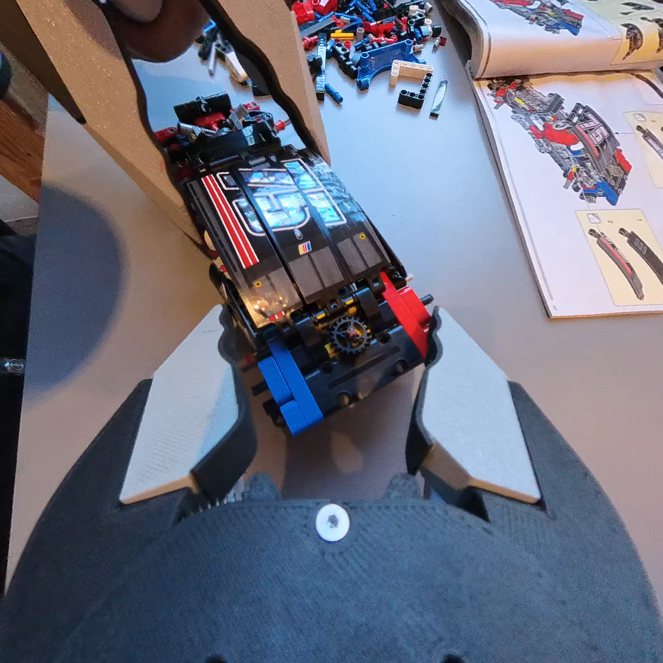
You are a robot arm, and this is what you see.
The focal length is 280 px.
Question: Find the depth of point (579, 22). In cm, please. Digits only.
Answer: 26.2

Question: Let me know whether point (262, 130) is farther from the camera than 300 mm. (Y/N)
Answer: N

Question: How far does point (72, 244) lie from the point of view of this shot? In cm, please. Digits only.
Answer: 20.1

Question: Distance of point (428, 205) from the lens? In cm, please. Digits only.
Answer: 22.5

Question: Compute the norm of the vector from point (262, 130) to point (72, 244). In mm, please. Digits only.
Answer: 159

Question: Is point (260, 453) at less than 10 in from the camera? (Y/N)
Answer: Y

